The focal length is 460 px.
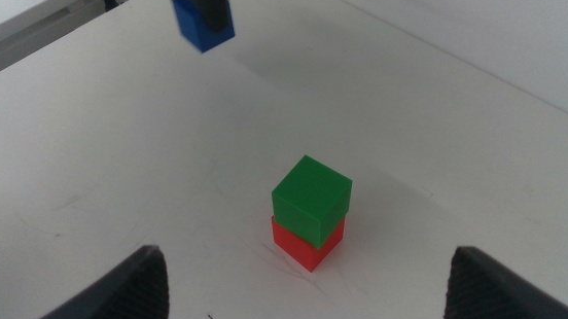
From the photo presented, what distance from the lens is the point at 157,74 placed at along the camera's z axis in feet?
2.068

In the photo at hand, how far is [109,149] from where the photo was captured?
22.07 inches

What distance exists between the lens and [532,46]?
55.3 cm

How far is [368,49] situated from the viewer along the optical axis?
64.0 centimetres

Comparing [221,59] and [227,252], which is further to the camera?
[221,59]

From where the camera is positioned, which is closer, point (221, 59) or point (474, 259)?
point (474, 259)

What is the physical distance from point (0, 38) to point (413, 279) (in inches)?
27.16

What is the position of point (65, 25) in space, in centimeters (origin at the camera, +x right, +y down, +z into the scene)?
(-36.9, -22.6, 78.6)

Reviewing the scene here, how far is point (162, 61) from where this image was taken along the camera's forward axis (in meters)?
0.645

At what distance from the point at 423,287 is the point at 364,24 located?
389 mm

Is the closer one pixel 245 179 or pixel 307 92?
pixel 245 179

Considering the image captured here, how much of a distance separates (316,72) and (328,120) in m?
0.085

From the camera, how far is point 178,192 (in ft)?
1.708

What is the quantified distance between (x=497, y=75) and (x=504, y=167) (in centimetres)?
15.0

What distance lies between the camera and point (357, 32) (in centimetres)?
66.2

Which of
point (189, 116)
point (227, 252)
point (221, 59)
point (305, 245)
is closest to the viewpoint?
point (305, 245)

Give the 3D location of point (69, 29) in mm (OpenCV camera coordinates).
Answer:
(-365, -222, 794)

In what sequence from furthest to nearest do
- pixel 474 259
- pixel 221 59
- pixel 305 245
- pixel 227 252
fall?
pixel 221 59 → pixel 227 252 → pixel 305 245 → pixel 474 259

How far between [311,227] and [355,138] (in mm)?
192

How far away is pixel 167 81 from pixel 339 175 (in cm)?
32.8

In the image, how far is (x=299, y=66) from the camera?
62.7 cm

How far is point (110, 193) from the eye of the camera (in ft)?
1.718

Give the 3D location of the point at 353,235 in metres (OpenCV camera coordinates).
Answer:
(0.072, 0.078, 0.482)
